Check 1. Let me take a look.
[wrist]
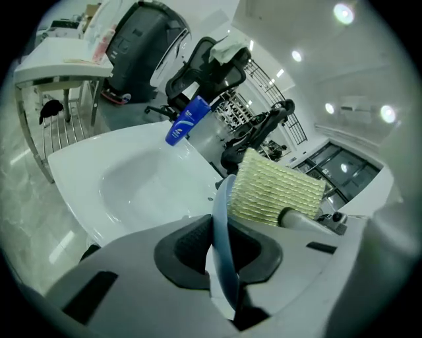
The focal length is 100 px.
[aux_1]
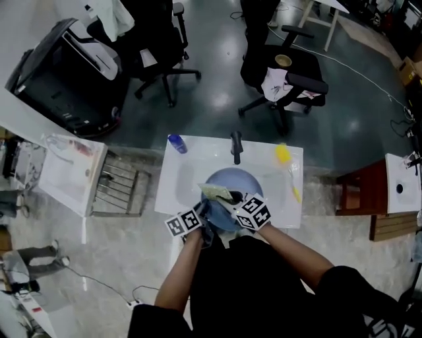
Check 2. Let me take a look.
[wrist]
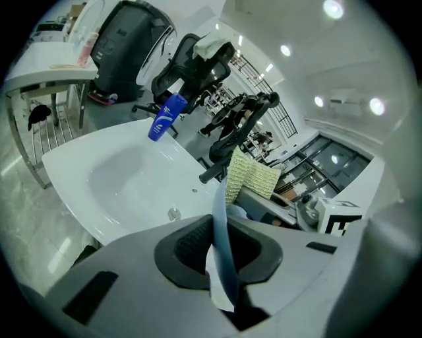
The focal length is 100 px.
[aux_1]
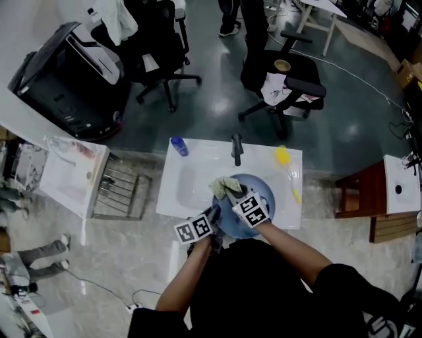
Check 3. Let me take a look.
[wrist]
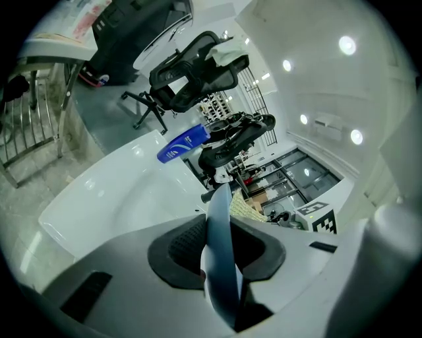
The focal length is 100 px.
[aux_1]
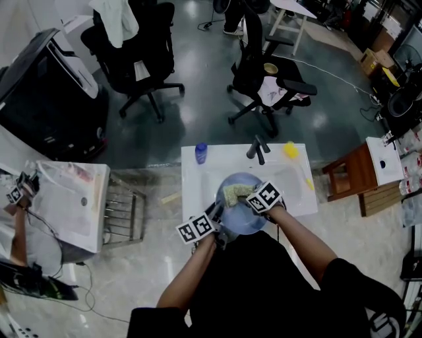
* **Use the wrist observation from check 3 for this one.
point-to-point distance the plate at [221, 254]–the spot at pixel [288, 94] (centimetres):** 678.7
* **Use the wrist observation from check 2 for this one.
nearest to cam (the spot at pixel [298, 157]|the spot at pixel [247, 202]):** spot at pixel [247, 202]
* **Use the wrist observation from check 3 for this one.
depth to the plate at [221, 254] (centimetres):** 7.8
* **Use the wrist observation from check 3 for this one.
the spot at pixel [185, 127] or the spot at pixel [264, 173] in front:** spot at pixel [185, 127]
